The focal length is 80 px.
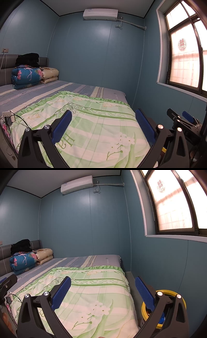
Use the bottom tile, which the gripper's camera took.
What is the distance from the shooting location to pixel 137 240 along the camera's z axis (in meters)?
1.315

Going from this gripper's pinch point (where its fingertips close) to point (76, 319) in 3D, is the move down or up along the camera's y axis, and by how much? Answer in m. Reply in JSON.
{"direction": "down", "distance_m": 0.286}

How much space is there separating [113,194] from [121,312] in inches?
81.99

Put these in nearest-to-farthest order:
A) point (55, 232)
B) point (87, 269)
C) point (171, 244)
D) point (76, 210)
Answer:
point (171, 244) → point (87, 269) → point (76, 210) → point (55, 232)

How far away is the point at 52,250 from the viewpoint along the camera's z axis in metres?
1.925

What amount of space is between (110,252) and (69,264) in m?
0.922

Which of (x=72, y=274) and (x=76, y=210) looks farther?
(x=76, y=210)

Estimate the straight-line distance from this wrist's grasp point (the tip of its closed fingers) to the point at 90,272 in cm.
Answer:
72.6

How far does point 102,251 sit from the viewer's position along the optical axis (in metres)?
1.796

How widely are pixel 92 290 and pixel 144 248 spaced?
881 mm

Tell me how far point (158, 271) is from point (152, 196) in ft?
2.580

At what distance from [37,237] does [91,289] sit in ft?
8.434

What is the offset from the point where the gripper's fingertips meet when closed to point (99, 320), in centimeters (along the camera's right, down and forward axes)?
(-1.7, 26.9, 14.4)

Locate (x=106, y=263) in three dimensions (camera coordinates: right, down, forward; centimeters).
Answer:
(4.6, 14.1, 123.7)

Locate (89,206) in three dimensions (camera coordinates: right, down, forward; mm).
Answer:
(-321, -1113, 1614)

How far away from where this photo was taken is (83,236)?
1773 mm

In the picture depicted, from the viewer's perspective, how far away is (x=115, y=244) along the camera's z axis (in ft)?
5.707

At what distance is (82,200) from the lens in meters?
1.591

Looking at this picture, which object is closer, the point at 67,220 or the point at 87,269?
the point at 87,269

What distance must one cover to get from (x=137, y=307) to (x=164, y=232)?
3.069 feet

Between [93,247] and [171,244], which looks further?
[93,247]

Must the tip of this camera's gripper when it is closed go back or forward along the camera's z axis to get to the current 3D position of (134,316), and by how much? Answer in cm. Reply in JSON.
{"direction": "forward", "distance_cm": 14.4}

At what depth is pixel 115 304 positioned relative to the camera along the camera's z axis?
0.365 meters

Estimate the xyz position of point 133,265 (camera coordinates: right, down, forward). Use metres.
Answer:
(0.647, 0.246, 1.649)

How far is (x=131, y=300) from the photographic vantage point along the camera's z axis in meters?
0.390

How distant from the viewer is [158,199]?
1.598ft

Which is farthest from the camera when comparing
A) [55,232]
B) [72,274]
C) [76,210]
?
[55,232]
